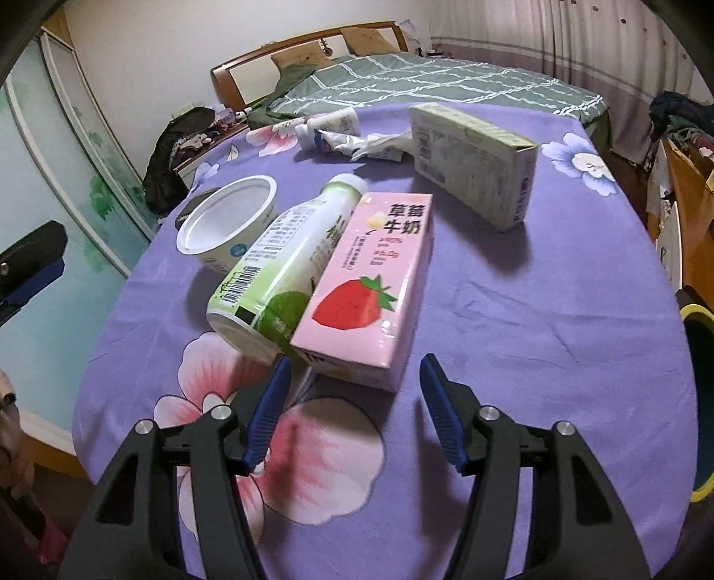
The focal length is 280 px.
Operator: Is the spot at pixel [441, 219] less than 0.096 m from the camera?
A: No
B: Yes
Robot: A
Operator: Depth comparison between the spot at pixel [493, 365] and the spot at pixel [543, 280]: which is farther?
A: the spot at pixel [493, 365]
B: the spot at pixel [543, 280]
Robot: B
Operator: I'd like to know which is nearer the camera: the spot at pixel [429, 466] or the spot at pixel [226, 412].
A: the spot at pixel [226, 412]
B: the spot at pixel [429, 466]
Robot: A
